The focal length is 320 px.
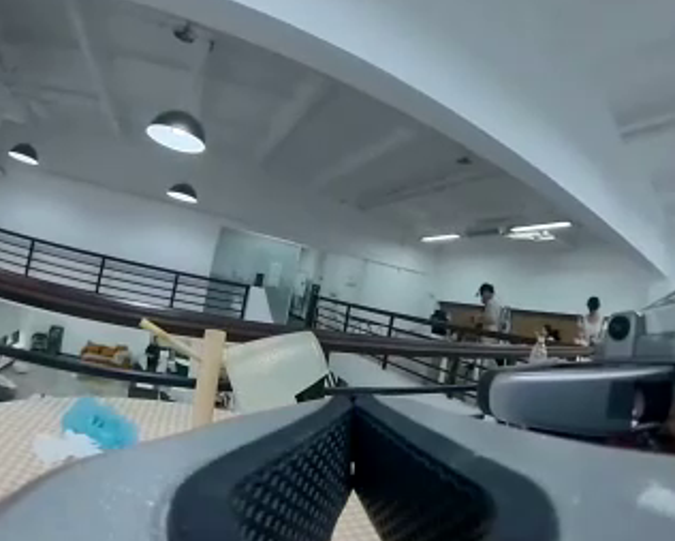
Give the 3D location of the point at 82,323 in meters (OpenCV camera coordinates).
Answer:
(-4.451, 1.018, 4.878)

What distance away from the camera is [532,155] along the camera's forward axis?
1.849m

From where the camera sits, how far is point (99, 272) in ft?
16.750

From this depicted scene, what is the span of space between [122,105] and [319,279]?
465.4cm

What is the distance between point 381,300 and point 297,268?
1843 millimetres

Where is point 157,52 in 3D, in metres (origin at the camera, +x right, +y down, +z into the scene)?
(-2.169, -2.509, 3.041)

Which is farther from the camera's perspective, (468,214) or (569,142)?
(468,214)

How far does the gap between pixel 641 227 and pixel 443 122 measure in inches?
142.69

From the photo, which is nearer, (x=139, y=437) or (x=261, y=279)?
(x=139, y=437)

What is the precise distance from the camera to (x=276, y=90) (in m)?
3.741

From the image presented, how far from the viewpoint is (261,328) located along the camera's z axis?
1156mm

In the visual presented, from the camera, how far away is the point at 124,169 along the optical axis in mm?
4864

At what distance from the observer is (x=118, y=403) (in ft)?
2.435

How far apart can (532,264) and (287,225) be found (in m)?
4.779

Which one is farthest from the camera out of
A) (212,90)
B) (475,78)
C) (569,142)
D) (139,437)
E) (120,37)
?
(212,90)

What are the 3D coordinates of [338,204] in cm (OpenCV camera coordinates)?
(1.4, -135.1, 647.0)

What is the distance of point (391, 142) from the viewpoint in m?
4.206

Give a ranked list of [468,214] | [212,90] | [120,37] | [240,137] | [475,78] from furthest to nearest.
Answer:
[468,214] > [240,137] > [212,90] > [120,37] > [475,78]

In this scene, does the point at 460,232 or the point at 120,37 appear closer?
the point at 120,37

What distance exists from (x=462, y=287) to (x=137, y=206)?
640.1cm

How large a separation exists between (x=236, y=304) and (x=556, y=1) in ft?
21.853

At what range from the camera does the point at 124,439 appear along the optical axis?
1.853 feet

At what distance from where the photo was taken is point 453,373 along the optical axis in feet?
12.582
